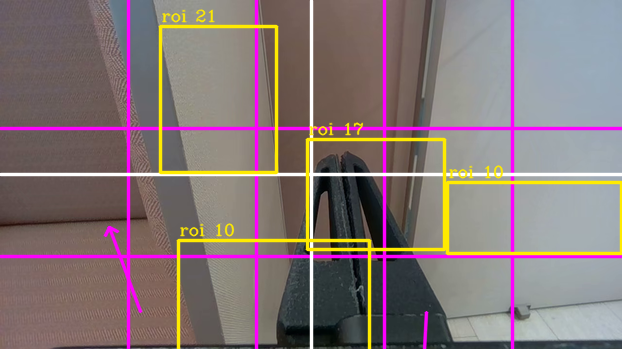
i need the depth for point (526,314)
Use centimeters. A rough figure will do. 83 cm
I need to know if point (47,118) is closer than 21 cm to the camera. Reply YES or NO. NO
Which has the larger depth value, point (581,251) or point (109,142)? point (581,251)
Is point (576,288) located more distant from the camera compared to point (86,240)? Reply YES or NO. YES
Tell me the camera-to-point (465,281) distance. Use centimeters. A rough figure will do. 79 cm
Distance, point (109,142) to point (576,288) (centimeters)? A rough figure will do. 112 cm
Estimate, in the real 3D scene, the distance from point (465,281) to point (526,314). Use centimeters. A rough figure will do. 21 cm
